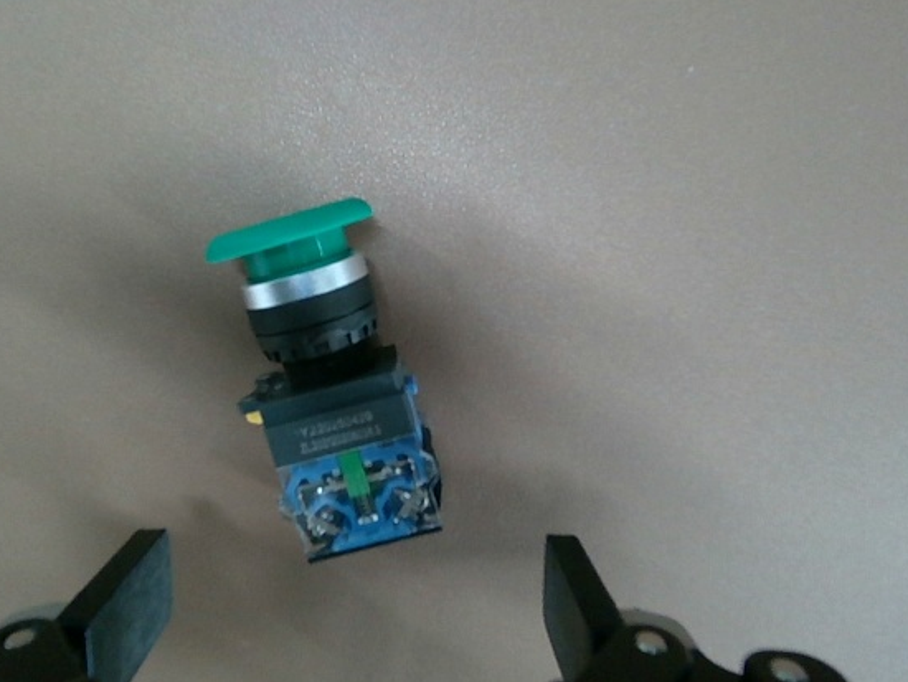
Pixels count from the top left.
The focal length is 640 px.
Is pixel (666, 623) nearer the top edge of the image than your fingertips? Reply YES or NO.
NO.

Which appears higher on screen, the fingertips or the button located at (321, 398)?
The button located at (321, 398).

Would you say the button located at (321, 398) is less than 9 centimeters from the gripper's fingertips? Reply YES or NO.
YES.

